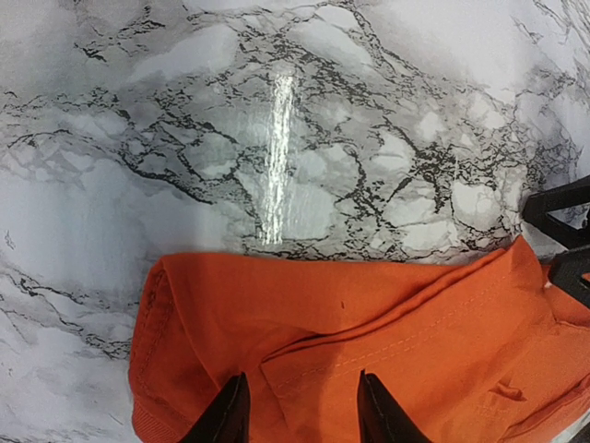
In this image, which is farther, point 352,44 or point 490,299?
point 490,299

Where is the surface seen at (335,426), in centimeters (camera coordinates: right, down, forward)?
(1.6, 9.3, 12.4)

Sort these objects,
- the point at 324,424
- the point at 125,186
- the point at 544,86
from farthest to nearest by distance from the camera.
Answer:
1. the point at 544,86
2. the point at 324,424
3. the point at 125,186

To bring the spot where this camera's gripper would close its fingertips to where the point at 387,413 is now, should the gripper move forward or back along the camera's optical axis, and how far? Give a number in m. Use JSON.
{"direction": "back", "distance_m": 0.027}

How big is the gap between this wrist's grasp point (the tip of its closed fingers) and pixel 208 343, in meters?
0.036

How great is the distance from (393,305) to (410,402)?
2.50 inches

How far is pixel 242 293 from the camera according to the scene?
0.337 feet

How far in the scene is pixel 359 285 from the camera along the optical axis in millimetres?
114

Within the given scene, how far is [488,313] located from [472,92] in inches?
4.44

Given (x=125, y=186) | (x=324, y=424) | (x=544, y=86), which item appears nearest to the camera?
(x=125, y=186)

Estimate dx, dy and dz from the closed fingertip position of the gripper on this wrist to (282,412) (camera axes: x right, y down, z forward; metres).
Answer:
(-0.009, 0.024, 0.022)

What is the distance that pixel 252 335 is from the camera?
0.105 metres

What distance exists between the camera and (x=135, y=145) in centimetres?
9.6

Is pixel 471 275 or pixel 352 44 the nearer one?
pixel 352 44

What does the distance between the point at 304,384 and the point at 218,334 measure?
42mm

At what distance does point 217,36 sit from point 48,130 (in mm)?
72

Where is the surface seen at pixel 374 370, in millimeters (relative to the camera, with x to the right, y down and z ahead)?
(33, 63, 125)

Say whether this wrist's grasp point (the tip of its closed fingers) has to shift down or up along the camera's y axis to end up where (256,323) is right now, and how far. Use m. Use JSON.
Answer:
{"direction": "up", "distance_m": 0.020}

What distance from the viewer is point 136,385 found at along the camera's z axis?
3.83 inches

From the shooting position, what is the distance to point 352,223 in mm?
122

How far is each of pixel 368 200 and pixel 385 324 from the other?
0.051 metres

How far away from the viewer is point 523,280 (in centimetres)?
13.8

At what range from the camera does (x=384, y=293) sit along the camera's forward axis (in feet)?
0.391

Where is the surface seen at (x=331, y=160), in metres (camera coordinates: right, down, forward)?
(0.012, -0.026, 0.116)

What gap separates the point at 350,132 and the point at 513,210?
110 millimetres

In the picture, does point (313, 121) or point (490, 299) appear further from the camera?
point (490, 299)

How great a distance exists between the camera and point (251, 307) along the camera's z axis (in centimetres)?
10.3
